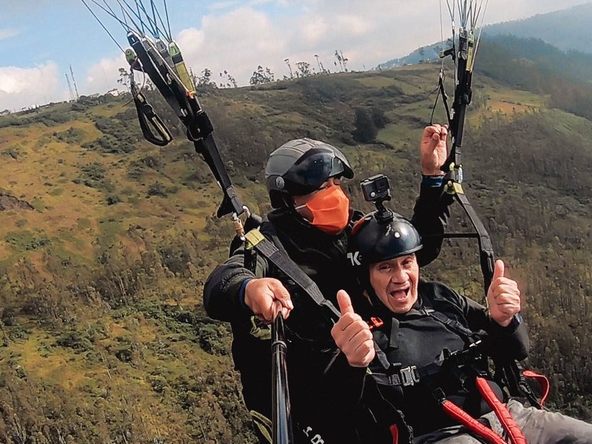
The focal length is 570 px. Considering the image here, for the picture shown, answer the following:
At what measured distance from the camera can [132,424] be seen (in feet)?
78.6

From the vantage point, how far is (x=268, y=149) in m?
59.1

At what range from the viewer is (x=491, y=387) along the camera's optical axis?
3.69 m

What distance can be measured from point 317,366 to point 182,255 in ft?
122

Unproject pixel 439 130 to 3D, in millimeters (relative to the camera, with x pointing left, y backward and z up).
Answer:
(-1226, -4831, 771)

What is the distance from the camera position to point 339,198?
426 cm

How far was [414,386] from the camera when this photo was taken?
3516mm

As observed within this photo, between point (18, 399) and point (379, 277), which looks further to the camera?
point (18, 399)

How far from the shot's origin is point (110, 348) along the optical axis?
97.4ft

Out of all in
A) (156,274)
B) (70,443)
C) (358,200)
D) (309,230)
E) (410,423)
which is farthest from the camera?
(358,200)

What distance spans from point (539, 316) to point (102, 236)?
33020 millimetres

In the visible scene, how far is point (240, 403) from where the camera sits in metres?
26.9

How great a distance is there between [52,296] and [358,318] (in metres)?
33.6

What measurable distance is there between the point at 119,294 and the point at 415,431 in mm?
33460

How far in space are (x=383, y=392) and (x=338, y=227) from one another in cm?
130

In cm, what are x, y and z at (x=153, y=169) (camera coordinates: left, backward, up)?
(1376, -5523, 507)

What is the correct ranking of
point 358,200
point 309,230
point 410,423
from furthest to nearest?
point 358,200 → point 309,230 → point 410,423

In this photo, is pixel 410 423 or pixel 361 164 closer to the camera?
pixel 410 423

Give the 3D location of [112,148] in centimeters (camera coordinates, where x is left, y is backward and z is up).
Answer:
(1873, -5830, 745)

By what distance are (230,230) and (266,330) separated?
41826 mm

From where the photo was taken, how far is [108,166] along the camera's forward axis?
54693 millimetres

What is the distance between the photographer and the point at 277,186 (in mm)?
4281

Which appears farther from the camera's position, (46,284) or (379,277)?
(46,284)
